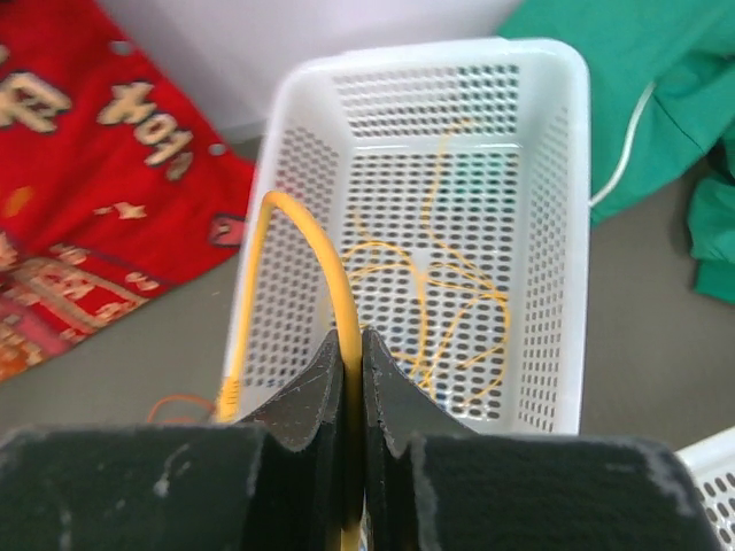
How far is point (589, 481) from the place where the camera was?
0.03 meters

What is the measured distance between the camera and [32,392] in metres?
0.52

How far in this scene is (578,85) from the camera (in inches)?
13.08

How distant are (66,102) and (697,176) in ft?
1.88

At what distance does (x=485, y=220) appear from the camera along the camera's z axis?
1.431ft

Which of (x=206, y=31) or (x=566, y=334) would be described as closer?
(x=566, y=334)

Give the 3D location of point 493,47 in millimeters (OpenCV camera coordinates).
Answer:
(102, -187, 360)

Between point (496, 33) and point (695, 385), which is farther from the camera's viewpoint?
point (496, 33)

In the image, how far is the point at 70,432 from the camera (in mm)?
33

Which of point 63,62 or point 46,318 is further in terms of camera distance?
point 46,318

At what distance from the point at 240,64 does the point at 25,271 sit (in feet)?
1.00

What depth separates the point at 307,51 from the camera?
0.49 m

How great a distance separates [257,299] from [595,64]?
0.34 m

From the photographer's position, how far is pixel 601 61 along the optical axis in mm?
361

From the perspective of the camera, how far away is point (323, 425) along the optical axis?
0.248 ft

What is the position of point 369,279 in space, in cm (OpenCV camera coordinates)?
(0.2, 0.0, 45.7)

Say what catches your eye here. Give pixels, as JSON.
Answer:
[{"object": "thin yellow cable", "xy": [454, 288]}, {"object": "thick yellow cable", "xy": [311, 241]}]

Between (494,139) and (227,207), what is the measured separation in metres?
0.28
